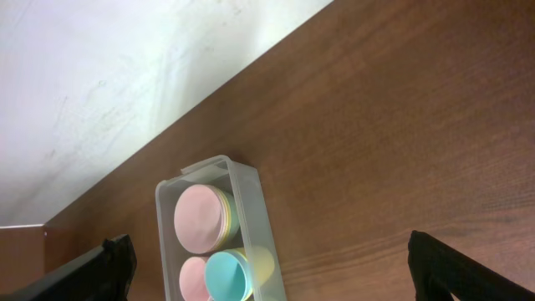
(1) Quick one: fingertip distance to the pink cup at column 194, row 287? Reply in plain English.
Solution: The gap from the gripper tips to the pink cup at column 194, row 287 is around 42 cm.
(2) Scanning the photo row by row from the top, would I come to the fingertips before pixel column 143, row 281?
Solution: Yes.
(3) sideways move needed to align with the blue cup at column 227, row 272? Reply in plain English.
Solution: To line the gripper up with the blue cup at column 227, row 272, it needs to move 6 cm left.
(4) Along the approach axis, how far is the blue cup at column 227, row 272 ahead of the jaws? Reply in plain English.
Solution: Only counting the approach direction, the blue cup at column 227, row 272 is forward of the fingertip plane by 21 cm.
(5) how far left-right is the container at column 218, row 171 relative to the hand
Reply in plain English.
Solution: Compared with the fingertips, the container at column 218, row 171 sits off to the side by 9 cm left.
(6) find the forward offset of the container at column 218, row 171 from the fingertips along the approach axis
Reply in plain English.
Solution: Looking down the gripper's axis, the fingertips are behind the container at column 218, row 171 by 36 cm.
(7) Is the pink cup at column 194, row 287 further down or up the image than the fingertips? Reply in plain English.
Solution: In the image, the pink cup at column 194, row 287 appears further down.
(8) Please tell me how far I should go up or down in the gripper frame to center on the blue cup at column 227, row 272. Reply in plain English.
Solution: To line the gripper up with the blue cup at column 227, row 272 in its own frame, it must move 26 cm down.
